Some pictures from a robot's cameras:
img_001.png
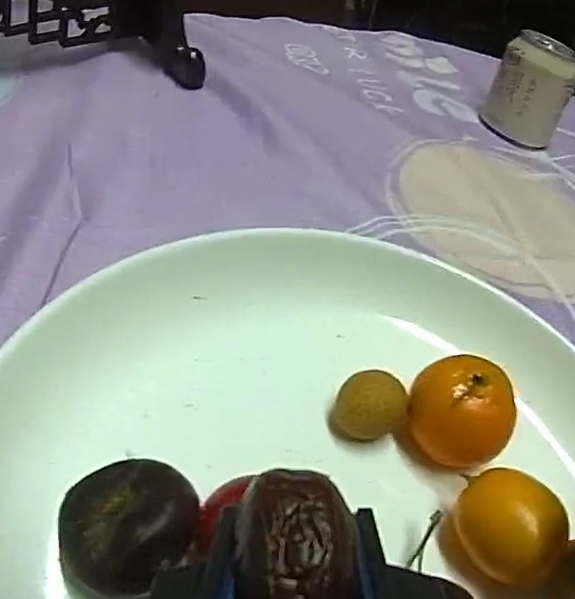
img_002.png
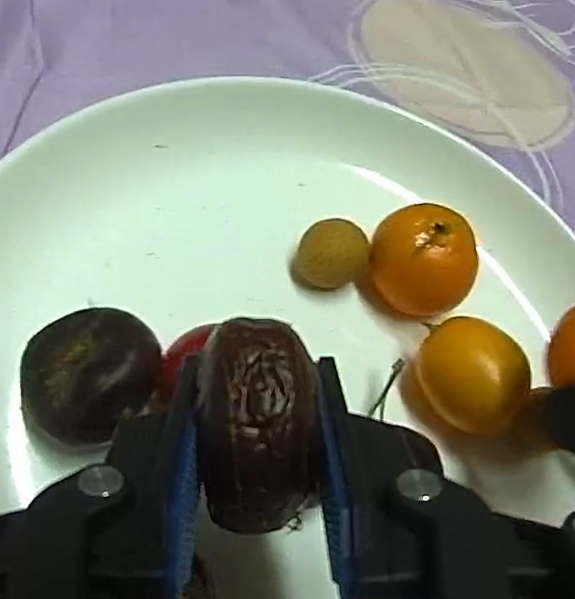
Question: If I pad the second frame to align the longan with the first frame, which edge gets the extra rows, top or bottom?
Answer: top

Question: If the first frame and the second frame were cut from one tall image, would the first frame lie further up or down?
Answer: up

